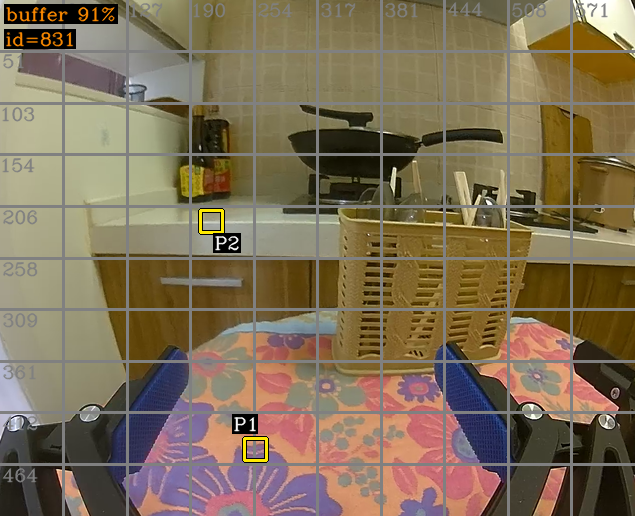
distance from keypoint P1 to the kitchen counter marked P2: 33.6 cm.
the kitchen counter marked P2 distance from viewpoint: 43.6 cm.
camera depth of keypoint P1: 18.3 cm.
